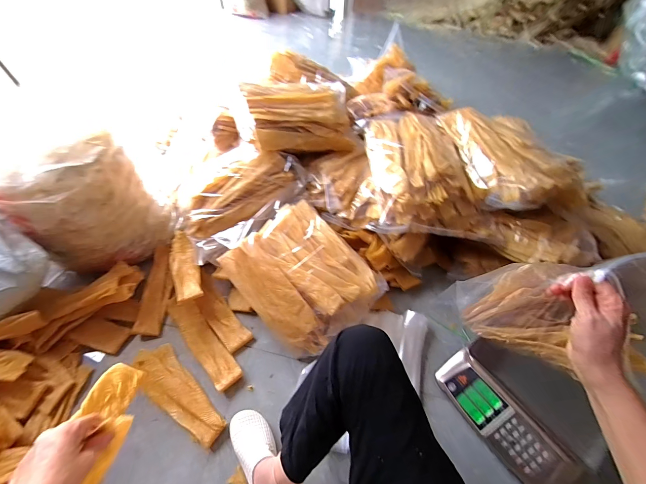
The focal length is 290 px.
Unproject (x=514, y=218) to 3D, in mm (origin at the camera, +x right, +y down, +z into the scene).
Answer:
(596, -72, 892)

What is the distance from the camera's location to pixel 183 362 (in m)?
0.818

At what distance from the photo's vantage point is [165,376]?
2.522 ft

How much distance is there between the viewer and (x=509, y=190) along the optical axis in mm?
825

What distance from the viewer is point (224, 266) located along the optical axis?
87.7 centimetres

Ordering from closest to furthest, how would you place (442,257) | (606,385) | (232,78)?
(606,385) < (442,257) < (232,78)

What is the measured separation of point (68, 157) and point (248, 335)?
0.694 m

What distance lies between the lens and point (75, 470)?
318mm

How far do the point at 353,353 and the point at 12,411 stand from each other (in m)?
0.842

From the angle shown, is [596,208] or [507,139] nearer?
[507,139]

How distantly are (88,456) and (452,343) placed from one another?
879 mm

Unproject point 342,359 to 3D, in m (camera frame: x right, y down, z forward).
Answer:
(0.036, 0.214, 0.523)

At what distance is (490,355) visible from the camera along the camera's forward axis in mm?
757

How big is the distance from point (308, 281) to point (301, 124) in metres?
0.573

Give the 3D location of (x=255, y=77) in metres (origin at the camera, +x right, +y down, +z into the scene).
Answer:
(-0.394, -0.967, 1.684)

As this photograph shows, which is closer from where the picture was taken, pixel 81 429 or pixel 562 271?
pixel 81 429

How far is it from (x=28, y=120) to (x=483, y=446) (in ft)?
5.520

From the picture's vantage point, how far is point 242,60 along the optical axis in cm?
184.5

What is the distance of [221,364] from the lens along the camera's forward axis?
81.2 centimetres

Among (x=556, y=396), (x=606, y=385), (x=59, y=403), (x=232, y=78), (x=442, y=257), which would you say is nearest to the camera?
(x=606, y=385)

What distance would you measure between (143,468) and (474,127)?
131.4 cm

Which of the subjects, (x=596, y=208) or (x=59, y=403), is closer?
(x=59, y=403)

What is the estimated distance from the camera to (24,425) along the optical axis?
2.265ft
